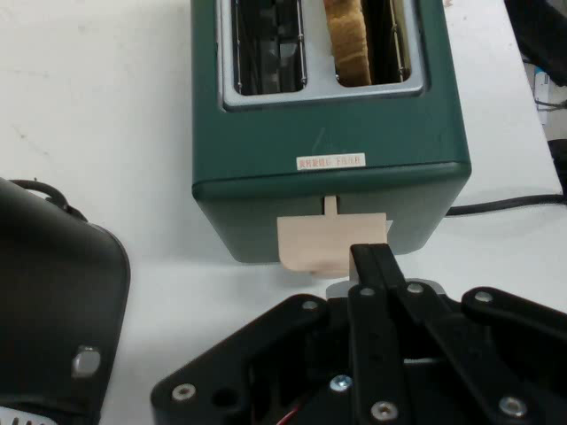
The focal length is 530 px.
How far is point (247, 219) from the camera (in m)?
0.27
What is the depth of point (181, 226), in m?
0.40
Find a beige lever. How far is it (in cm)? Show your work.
Location: (323, 243)
Endpoints: (277, 236), (386, 236)
Apparent size = 386 - 277 = 109 px
Actual size ≈ 4.9 cm
Depth = focal length * actual size / apparent size = 530 * 4.9 / 109 = 23.8 cm
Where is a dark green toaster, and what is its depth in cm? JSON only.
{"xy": [329, 115], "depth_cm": 24.4}
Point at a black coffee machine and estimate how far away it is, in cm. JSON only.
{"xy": [54, 301], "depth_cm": 29.4}
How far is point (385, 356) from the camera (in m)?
0.11
